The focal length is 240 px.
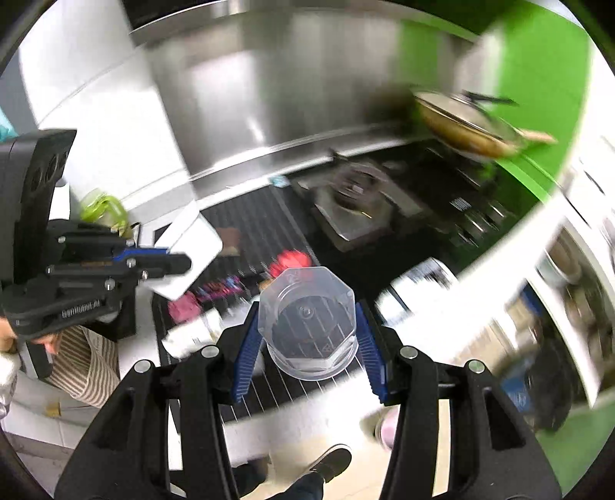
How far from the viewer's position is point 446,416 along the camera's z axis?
0.216m

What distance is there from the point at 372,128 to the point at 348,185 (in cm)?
27.3

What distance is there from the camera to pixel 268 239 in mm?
425

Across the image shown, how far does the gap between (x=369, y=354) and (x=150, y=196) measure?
0.573 m

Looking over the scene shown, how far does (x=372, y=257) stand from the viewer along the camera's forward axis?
37.9 centimetres

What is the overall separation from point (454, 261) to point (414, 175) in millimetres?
253

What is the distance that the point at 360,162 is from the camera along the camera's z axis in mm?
554

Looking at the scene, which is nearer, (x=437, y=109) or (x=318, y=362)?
(x=318, y=362)

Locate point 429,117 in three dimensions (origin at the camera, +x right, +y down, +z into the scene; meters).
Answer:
(0.302, -0.326, 0.463)

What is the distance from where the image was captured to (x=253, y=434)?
0.228 meters

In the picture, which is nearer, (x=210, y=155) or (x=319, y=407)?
(x=319, y=407)

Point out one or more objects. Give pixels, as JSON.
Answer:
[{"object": "clear plastic cup", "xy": [308, 323]}]

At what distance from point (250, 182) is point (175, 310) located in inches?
13.86

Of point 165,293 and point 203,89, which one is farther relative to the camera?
point 203,89

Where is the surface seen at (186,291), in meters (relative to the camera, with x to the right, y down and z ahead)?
(-0.195, 0.068, 0.344)

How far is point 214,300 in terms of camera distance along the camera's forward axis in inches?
13.91

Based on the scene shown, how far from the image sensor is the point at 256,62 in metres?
0.359

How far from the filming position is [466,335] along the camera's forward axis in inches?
11.16
